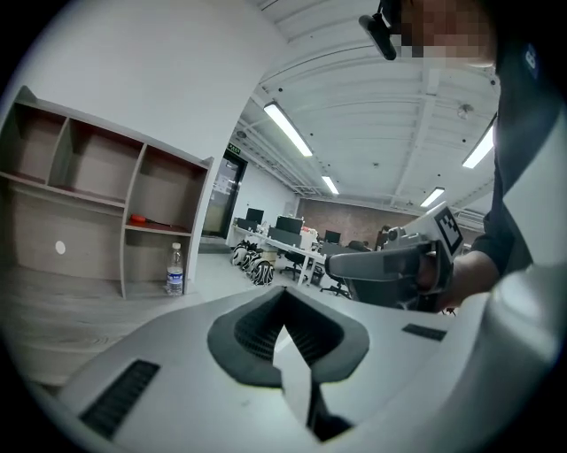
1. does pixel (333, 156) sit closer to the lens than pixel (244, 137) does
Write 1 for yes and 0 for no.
0
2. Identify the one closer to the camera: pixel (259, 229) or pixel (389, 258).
Pixel (389, 258) is nearer.
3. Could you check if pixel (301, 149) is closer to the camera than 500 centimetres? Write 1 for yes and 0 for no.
1
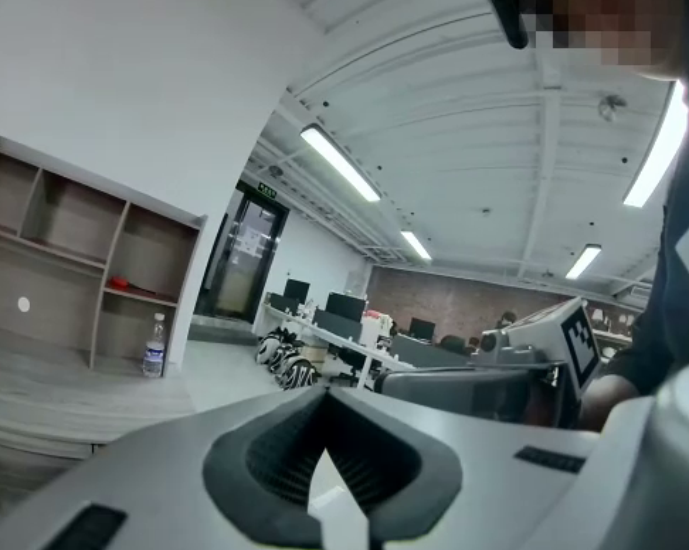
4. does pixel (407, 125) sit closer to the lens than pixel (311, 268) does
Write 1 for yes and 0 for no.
1
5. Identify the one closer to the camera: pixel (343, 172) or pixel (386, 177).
Pixel (343, 172) is nearer.
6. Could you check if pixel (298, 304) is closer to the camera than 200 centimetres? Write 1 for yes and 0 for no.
0
